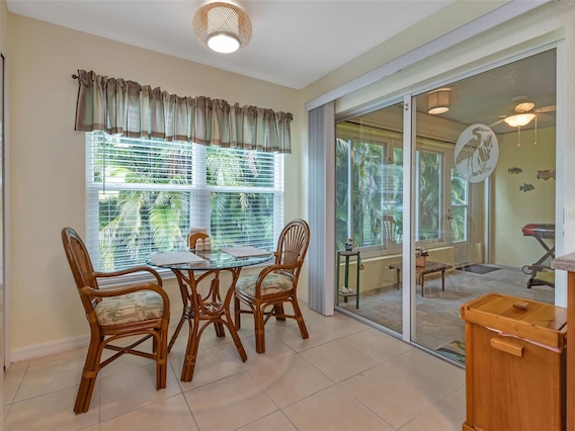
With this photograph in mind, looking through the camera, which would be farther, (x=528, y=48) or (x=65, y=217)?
(x=65, y=217)

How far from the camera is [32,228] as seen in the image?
206 centimetres

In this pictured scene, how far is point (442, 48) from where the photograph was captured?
199 centimetres

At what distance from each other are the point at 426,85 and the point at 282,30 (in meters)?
1.23

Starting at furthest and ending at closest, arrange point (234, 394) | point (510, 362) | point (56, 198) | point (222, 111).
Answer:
point (222, 111) → point (56, 198) → point (234, 394) → point (510, 362)

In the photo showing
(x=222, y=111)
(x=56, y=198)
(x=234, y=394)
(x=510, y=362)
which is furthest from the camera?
(x=222, y=111)

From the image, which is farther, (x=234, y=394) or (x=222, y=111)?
(x=222, y=111)

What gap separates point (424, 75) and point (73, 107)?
277 cm

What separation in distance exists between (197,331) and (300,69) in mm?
2658

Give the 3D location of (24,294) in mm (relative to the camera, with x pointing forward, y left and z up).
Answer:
(2041, 1976, -598)

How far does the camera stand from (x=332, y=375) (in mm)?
1950

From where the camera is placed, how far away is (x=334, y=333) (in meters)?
2.61

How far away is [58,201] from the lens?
215cm

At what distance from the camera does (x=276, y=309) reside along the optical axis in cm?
280

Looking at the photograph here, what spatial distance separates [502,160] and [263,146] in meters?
2.08

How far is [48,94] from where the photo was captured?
210 cm

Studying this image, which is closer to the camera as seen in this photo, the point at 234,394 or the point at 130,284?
the point at 234,394

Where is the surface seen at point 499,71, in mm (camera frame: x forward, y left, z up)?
(1923, -1379, 940)

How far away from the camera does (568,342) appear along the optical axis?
1136 mm

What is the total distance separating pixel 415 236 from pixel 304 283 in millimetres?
1495

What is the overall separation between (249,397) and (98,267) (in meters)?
1.66

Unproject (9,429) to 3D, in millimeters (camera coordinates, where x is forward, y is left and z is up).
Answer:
(1398, 1436, -1106)

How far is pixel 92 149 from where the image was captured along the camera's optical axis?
2.31m
